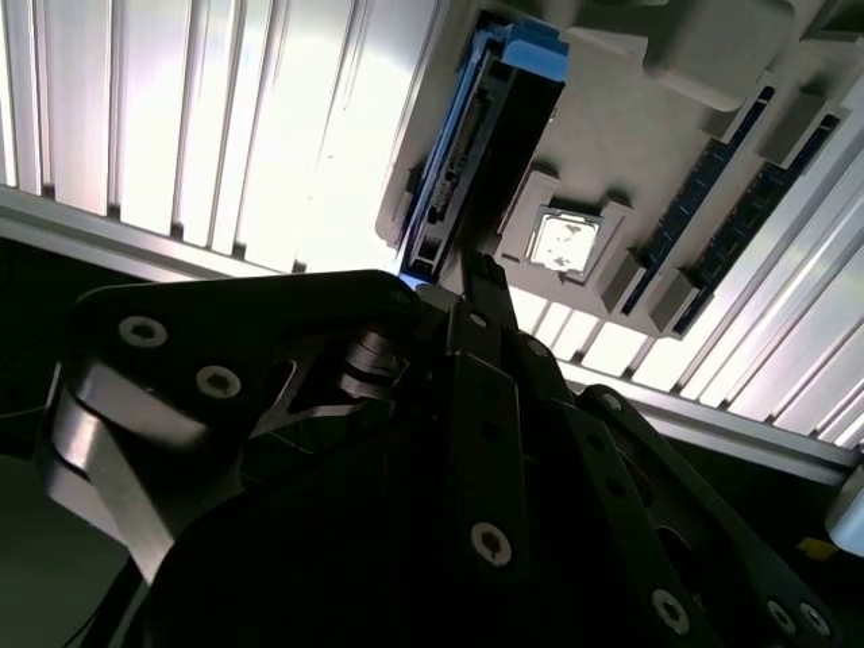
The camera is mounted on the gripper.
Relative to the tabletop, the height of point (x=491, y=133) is 156mm.
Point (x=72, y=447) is 256mm above the tabletop.
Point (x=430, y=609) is 276mm above the tabletop.
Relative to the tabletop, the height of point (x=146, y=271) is 0mm.
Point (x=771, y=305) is 0mm above the tabletop.
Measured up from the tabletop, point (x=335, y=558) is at 272mm.
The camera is 312mm above the tabletop.
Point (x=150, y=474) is 262mm above the tabletop.
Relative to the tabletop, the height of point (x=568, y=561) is 263mm.
